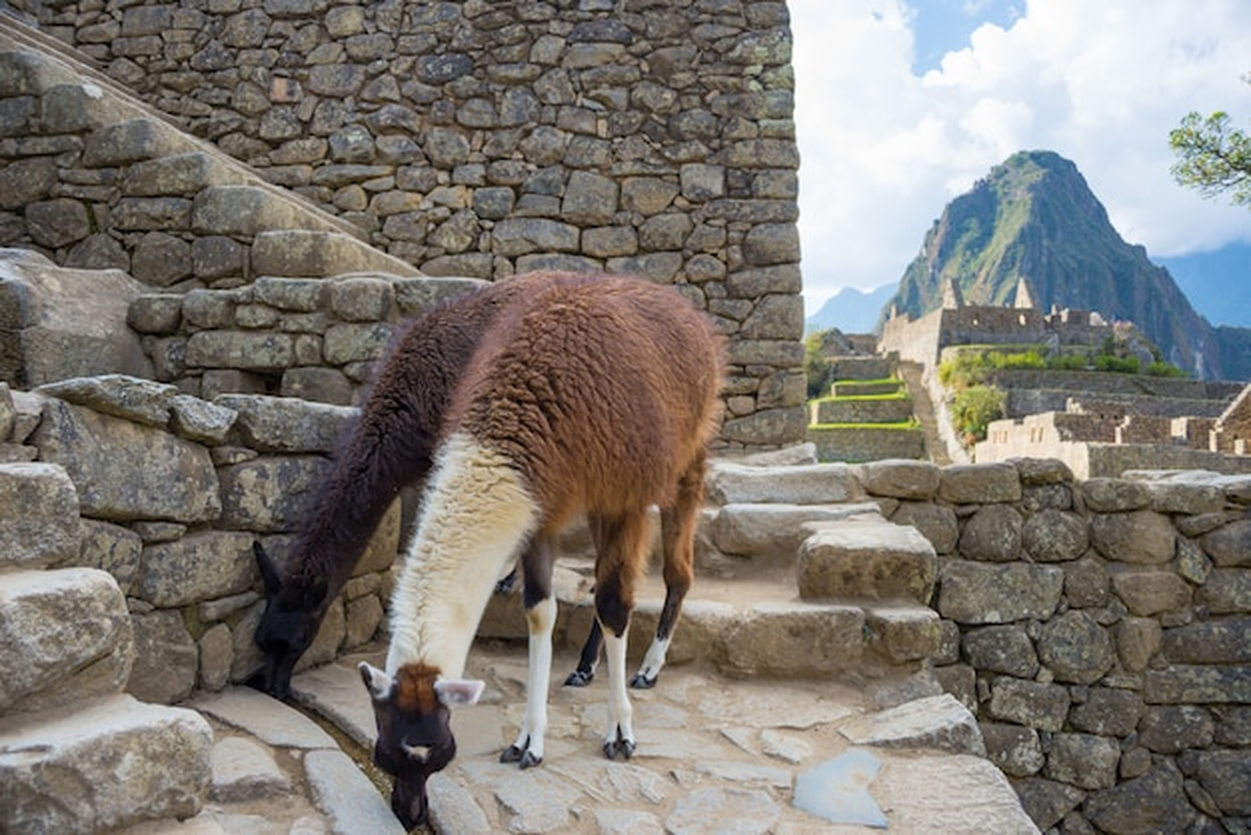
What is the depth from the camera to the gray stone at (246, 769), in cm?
240.1
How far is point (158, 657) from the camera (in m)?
2.867
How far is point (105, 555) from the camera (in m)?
2.730
